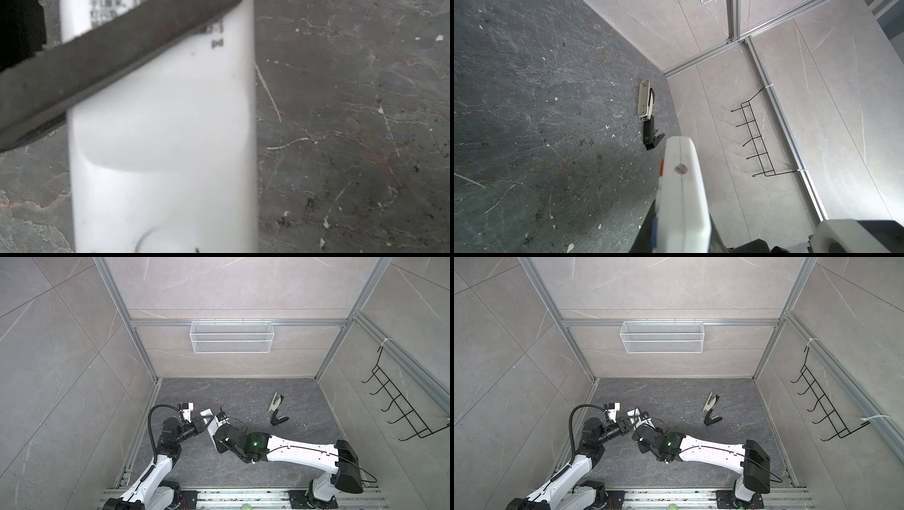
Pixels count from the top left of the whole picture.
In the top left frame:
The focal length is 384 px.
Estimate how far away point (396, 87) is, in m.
0.304
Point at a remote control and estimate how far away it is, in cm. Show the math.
Location: (166, 148)
Endpoints: (68, 126), (255, 121)
Size in pixels = √((255 − 68)² + (126 − 121)²) = 187 px
Real size ≈ 4.6 cm
Distance from the camera = focal length × real size ÷ size in pixels = 384 × 4.6 ÷ 187 = 9.4 cm
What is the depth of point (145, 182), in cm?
9.5
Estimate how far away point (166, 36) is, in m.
0.085
